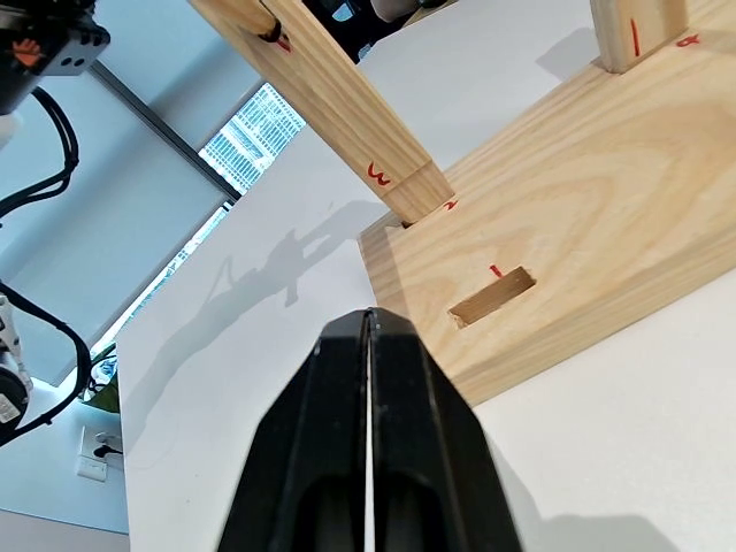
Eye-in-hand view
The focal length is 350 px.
Operator: Determine whether pixel (122, 344) or pixel (733, 362) is closer to the camera. Format: JSON
Robot: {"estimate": "pixel (733, 362)"}
Operator: Determine whether pixel (194, 171) or pixel (675, 71) is closer to the camera. Format: JSON
Robot: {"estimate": "pixel (675, 71)"}
Operator: Determine whether pixel (400, 177) or pixel (192, 436) is closer to the camera. Format: JSON
Robot: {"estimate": "pixel (400, 177)"}
Operator: the depth at pixel (652, 54)? In centimeters, please. Format: JSON
Robot: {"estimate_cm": 17.4}
Operator: Distance, pixel (652, 54) to pixel (675, 71)? In centimeters, please. Format: JSON
Robot: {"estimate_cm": 2.3}
